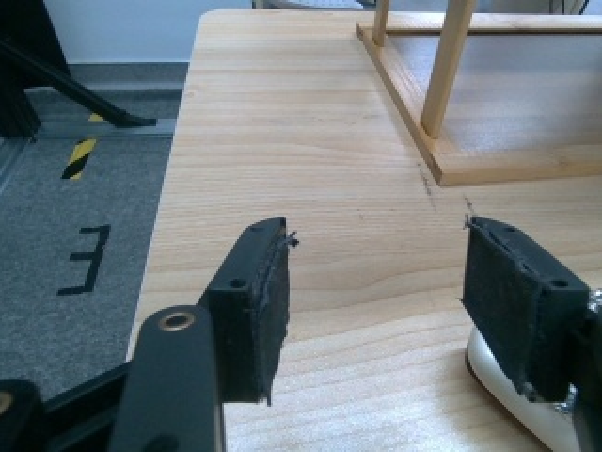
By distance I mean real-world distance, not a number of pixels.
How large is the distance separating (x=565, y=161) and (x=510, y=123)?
0.166 feet

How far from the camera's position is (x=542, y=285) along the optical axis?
0.069 meters

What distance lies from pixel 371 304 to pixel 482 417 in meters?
0.060

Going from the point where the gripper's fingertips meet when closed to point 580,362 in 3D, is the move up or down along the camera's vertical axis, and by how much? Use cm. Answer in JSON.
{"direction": "down", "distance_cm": 1.7}

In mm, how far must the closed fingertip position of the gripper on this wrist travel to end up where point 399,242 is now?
95

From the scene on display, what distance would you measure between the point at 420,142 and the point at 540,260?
18.8 cm

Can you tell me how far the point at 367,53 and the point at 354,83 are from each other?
0.058 metres

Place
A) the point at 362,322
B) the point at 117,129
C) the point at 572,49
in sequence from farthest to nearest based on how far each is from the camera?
the point at 117,129 > the point at 572,49 > the point at 362,322

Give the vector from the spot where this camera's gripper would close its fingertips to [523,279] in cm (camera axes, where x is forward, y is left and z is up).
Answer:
(-3.8, -2.2, -0.4)

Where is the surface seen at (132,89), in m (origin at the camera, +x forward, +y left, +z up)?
(1.417, 0.564, 0.461)

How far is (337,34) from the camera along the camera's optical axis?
0.375m

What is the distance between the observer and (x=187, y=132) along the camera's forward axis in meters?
0.262

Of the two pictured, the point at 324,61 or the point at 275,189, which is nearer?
the point at 275,189

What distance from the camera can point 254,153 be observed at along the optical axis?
24.8 cm

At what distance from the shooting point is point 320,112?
0.926 feet

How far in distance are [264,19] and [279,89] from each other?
136 mm

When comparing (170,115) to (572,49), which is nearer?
(572,49)

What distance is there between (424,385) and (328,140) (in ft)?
0.526

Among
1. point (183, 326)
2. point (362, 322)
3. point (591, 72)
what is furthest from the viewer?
point (591, 72)

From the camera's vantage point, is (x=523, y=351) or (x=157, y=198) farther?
(x=157, y=198)

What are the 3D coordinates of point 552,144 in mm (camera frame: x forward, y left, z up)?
(255, -166, 54)

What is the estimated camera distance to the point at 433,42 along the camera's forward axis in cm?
36.0

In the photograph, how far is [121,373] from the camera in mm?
68

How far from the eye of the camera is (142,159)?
1183 millimetres

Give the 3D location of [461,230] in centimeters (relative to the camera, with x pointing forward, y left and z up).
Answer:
(20.7, -8.4, -0.2)

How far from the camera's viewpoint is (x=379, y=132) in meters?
0.267

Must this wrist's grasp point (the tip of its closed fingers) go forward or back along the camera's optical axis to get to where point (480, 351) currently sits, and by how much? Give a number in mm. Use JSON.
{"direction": "forward", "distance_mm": 34}
